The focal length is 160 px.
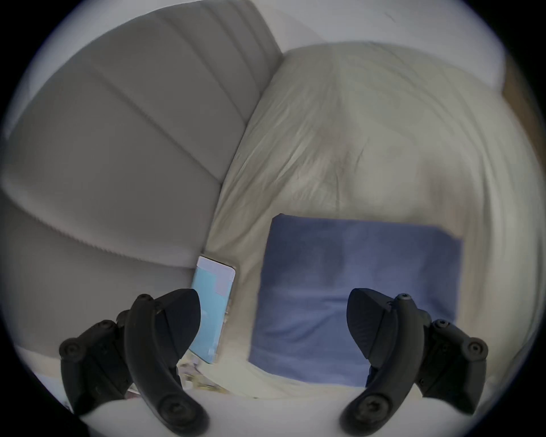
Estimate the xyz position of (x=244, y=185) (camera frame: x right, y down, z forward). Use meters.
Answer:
(-0.048, -0.057, 0.266)

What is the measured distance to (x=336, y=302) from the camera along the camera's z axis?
0.15m

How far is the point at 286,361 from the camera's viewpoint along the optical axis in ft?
0.45

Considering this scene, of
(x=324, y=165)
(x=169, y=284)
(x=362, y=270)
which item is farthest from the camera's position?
(x=324, y=165)

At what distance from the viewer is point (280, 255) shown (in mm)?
182

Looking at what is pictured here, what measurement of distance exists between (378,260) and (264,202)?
0.17 meters

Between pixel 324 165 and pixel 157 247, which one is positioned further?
pixel 324 165

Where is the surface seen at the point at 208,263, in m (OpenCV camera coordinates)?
(-0.098, 0.066, 0.226)

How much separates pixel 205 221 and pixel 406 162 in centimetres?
32.6

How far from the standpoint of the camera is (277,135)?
284 millimetres

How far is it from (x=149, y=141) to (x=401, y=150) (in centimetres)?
34.8

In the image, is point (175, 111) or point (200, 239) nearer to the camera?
point (175, 111)

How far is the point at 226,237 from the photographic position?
242mm

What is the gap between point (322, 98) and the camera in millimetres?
285

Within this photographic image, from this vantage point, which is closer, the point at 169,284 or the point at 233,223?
the point at 169,284

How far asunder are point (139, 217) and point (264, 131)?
275 millimetres

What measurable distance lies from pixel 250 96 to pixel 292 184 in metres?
0.26

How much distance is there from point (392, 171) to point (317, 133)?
0.14m

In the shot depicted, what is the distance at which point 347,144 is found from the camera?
0.22 metres

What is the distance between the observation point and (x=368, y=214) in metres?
0.18

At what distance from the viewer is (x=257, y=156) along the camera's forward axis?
0.921 feet

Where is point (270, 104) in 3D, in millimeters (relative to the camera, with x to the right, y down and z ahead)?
(-6, -289, 342)

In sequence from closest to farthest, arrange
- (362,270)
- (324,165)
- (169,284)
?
(362,270), (169,284), (324,165)
